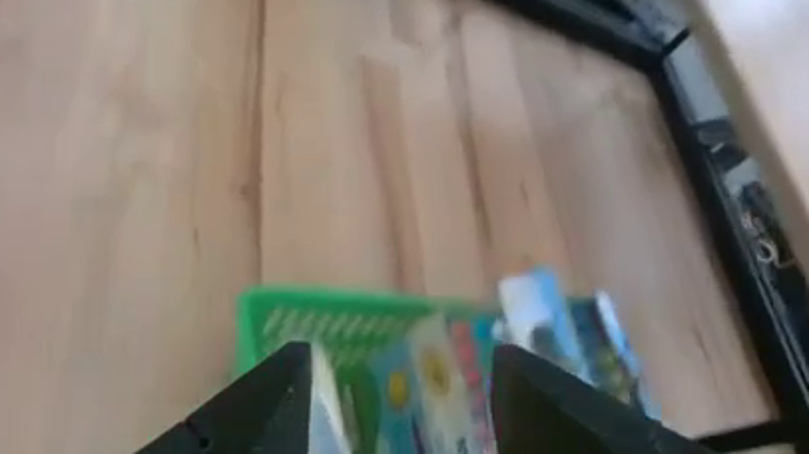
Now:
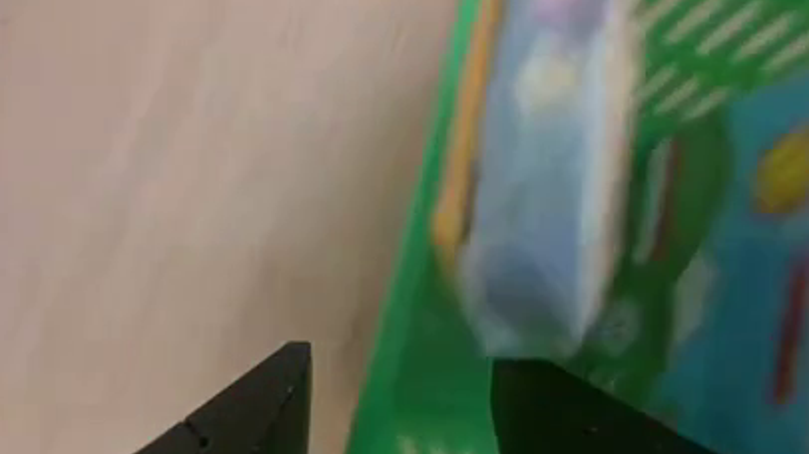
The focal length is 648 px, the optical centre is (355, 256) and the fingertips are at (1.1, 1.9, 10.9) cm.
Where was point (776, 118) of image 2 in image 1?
[388, 368]
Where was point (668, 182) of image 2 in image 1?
[354, 404]
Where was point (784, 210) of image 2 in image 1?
[401, 404]
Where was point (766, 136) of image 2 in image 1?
[384, 374]
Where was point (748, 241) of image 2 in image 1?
[395, 422]
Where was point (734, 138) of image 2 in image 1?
[374, 374]
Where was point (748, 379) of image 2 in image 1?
out of view
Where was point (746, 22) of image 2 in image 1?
[359, 322]
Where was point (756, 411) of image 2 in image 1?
out of view
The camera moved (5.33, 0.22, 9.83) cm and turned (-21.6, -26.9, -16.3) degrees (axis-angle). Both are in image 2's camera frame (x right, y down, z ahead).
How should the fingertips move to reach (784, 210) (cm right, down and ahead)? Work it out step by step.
Match in image 1: (401, 404)
Lens distortion: too large to triangulate
Depth ≈ 9.4 cm
Right of the camera = (x - centre x) * depth / focal length = (784 - 355) * 9.4 / 648 = 6.2 cm
Down from the camera = (y - centre y) * depth / focal length = (210 - 256) * 9.4 / 648 = -0.7 cm
Offset = (right, down, depth) - fingertips = (6.2, -0.7, 9.4) - (1.1, 1.9, 10.9) = (5.1, -2.6, -1.5) cm
Between the fingers? no
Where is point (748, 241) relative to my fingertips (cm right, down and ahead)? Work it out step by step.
Match in image 1: (395, 422)
Lens distortion: too large to triangulate
Depth ≈ 10.0 cm
Right of the camera = (x - centre x) * depth / focal length = (748 - 355) * 10.0 / 648 = 6.1 cm
Down from the camera = (y - centre y) * depth / focal length = (241 - 256) * 10.0 / 648 = -0.2 cm
Offset = (right, down, depth) - fingertips = (6.1, -0.2, 10.0) - (1.1, 1.9, 10.9) = (5.0, -2.1, -0.9) cm
Between the fingers? no
